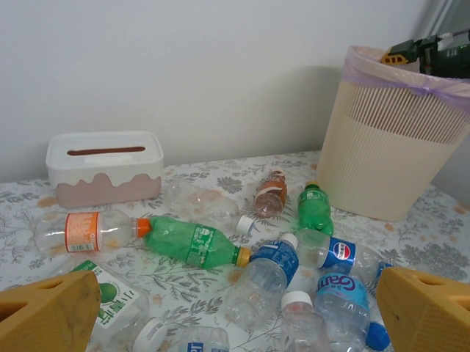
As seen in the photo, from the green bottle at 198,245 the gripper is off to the right.
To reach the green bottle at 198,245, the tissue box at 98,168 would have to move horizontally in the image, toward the right.
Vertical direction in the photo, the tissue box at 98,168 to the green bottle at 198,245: down.
